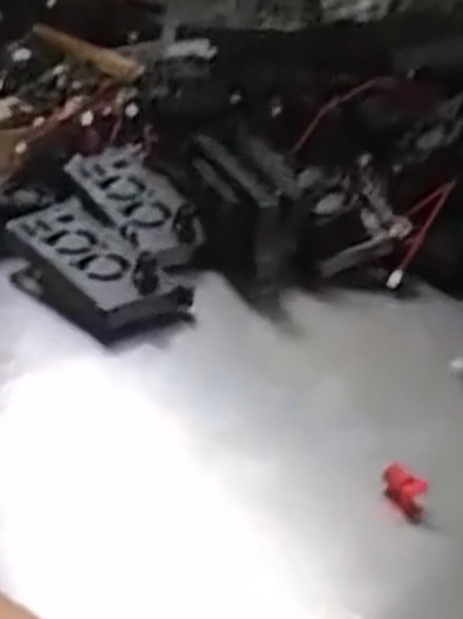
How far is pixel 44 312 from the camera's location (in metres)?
0.66

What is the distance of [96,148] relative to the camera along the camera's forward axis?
2.663ft

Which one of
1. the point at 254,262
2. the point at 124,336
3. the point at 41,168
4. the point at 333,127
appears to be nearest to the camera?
the point at 124,336

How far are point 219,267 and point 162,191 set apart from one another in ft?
0.31

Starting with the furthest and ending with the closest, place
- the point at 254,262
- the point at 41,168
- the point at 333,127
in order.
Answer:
1. the point at 41,168
2. the point at 333,127
3. the point at 254,262

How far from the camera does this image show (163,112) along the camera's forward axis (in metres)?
0.81

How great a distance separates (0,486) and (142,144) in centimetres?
32.4

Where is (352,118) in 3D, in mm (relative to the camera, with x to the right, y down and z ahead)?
(91, -146, 762)

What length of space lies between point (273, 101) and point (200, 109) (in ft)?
0.20

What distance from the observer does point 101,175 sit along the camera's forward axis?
76.4cm

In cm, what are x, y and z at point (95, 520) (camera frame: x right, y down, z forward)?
(-9.3, 14.5, 63.6)

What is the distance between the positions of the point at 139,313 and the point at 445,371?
0.20 meters

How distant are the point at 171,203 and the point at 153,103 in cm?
11.3

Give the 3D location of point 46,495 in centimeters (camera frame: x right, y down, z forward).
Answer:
(-12.7, 12.8, 63.5)

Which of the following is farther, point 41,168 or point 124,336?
point 41,168

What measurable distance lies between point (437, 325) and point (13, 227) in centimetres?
30.8

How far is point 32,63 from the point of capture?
42.45 inches

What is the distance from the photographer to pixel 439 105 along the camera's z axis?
0.73 m

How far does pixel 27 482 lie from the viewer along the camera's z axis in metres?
0.63

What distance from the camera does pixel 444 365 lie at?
597 mm

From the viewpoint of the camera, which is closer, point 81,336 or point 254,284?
point 81,336

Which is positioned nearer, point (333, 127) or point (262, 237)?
point (262, 237)

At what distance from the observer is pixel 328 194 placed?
72.4 centimetres
